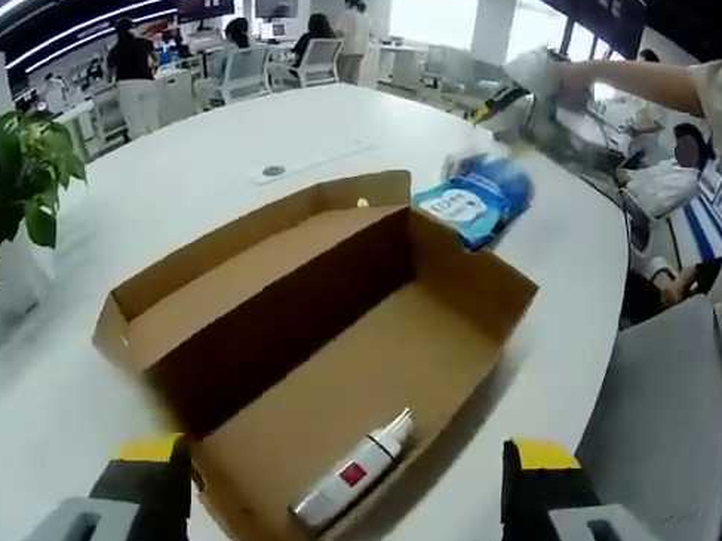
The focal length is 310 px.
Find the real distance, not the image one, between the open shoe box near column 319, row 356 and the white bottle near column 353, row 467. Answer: 11.5 centimeters
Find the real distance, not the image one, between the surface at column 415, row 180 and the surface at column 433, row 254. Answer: 26.6 centimeters
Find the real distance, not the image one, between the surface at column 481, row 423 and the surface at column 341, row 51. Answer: 357.0 centimeters
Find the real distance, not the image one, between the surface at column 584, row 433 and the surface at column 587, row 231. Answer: 41.9 centimeters
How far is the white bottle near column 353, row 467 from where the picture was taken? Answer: 18.5 centimeters
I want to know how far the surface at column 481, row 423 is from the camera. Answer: 24.3 centimeters
